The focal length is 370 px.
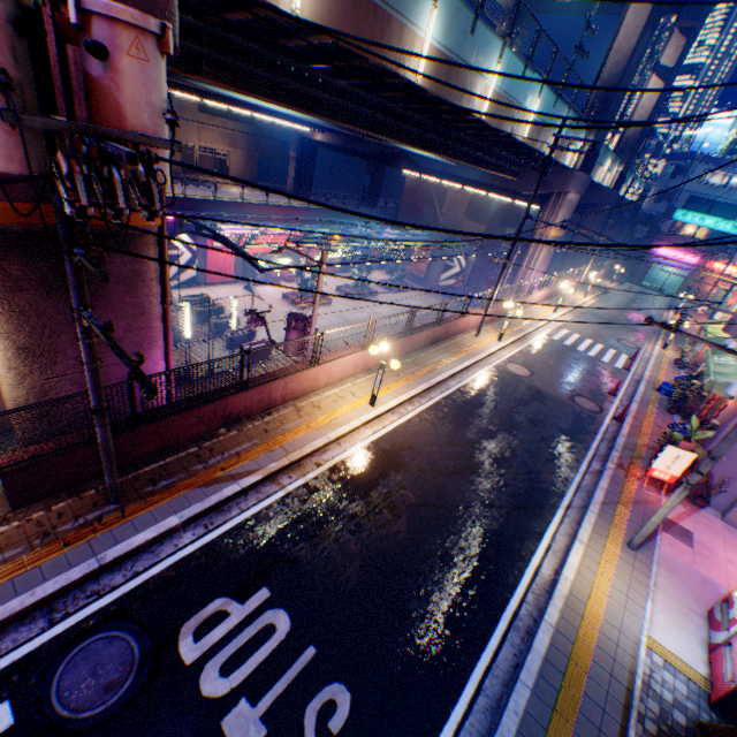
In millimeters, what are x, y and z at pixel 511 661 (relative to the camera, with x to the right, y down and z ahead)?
(2611, 5337, 6711)

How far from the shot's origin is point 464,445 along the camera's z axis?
11891 millimetres

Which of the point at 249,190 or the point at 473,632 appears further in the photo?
the point at 249,190

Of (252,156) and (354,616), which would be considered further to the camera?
(252,156)

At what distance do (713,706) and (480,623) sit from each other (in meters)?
4.22

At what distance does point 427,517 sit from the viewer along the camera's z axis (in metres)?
9.09

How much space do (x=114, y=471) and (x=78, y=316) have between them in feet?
10.6

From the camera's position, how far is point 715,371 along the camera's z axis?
506 inches

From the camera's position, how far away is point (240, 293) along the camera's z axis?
3316cm

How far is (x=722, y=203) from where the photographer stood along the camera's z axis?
1752 inches

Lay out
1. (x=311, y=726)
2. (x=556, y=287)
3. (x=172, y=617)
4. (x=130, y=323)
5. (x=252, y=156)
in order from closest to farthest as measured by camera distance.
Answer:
(x=311, y=726), (x=172, y=617), (x=130, y=323), (x=556, y=287), (x=252, y=156)

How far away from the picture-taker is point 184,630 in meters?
6.04

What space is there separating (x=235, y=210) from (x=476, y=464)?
2982cm

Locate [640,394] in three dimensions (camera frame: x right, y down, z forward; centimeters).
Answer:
(1334, 127, 1805)

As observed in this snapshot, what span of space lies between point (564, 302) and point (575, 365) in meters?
13.8

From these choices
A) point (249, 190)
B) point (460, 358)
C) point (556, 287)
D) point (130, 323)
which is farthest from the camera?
point (249, 190)

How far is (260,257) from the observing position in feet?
116

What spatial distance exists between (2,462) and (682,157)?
6708 cm

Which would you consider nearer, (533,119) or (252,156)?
(533,119)

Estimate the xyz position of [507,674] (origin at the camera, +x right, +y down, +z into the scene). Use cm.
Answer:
(246, 541, 652)

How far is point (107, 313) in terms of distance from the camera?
312 inches

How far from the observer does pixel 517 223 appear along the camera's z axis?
47625 mm

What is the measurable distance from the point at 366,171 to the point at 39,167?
5740 centimetres
